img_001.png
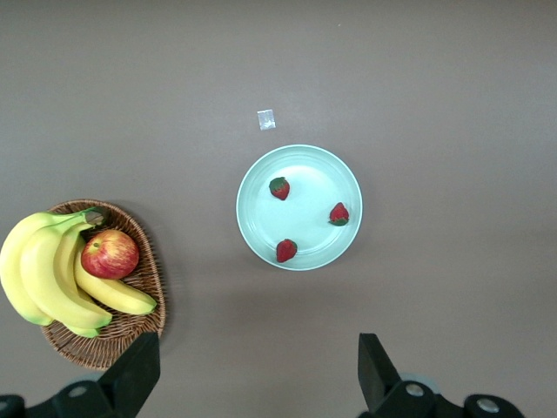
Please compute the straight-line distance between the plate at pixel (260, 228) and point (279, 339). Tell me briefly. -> Close to 0.196 meters.
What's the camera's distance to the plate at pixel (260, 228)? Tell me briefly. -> 0.545 meters, roughly.
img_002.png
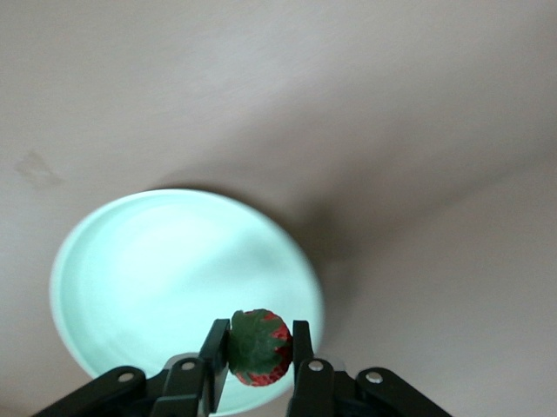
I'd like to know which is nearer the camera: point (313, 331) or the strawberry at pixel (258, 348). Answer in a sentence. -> The nearer one is the strawberry at pixel (258, 348).
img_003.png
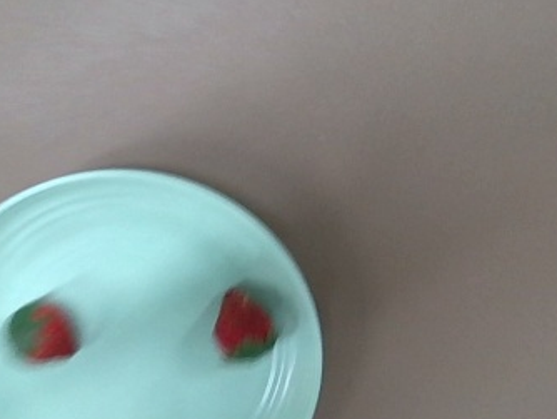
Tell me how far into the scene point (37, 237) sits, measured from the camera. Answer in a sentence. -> I'd say 0.304 meters.
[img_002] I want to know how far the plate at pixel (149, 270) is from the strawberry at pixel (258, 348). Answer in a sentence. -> The distance is about 0.153 meters.
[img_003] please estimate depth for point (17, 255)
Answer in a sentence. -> I'd say 0.304 meters.
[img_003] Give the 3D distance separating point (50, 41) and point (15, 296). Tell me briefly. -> Somewhere around 0.126 meters.
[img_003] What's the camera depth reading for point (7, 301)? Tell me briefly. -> Depth: 0.309 meters.
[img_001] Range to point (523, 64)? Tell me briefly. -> Roughly 0.530 meters.
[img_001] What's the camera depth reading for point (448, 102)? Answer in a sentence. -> The depth is 0.536 meters.
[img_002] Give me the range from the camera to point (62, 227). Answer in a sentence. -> It's 0.258 meters away.
